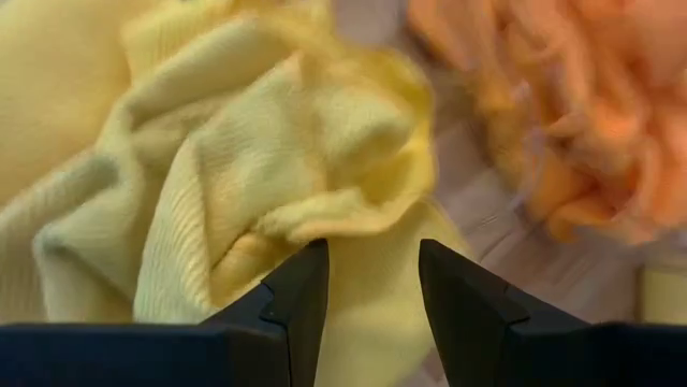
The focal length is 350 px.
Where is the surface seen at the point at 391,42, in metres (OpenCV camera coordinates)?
(0.028, -0.097, 0.218)

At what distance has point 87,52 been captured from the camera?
0.165 metres

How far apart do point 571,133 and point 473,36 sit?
3.46 inches

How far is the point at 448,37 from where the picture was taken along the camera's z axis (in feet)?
0.752

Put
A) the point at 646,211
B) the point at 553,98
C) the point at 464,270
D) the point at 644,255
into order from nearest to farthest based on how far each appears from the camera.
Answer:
the point at 464,270 → the point at 646,211 → the point at 553,98 → the point at 644,255

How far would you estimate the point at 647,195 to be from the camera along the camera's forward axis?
0.191 metres

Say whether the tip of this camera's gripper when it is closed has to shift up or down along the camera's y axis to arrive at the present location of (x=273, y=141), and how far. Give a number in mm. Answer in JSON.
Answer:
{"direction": "up", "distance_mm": 39}

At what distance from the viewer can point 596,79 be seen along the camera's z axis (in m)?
0.199

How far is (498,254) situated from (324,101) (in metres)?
0.169

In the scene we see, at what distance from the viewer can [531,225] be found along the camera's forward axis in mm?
246

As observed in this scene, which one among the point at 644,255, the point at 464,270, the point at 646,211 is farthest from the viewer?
the point at 644,255

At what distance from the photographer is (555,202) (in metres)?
0.242

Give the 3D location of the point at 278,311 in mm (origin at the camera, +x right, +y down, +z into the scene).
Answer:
(-12, 20, 62)

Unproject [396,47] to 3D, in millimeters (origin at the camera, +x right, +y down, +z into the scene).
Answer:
(32, -94, 218)

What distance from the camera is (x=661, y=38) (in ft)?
0.589

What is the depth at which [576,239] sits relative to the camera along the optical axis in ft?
0.847

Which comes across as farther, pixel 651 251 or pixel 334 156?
pixel 651 251

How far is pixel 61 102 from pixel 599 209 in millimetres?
310

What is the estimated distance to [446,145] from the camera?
0.228 metres

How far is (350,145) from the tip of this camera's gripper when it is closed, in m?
0.046

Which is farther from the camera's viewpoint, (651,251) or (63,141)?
(651,251)

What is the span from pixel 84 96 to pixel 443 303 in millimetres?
183

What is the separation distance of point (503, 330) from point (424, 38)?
0.210 meters

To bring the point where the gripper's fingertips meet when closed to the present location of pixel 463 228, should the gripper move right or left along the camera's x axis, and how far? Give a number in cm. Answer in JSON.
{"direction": "right", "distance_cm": 6.7}

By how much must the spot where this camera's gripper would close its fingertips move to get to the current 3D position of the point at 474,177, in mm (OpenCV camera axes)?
(76, -32, 124)

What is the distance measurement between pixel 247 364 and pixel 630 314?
0.339m

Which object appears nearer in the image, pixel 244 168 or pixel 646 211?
pixel 244 168
